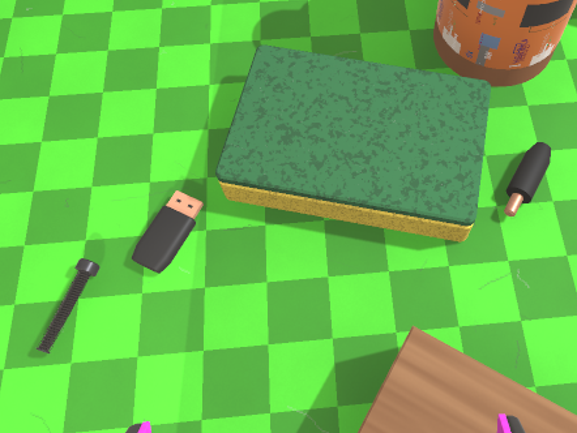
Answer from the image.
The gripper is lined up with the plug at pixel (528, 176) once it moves 8.5 centimeters right and 0.6 centimeters up.
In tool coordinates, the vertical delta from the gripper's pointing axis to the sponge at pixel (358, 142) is 2.3 centimeters up.
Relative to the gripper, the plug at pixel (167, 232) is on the left.
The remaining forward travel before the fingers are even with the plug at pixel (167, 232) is 14.0 centimeters.
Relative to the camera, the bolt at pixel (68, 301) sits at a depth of 25.7 centimeters.
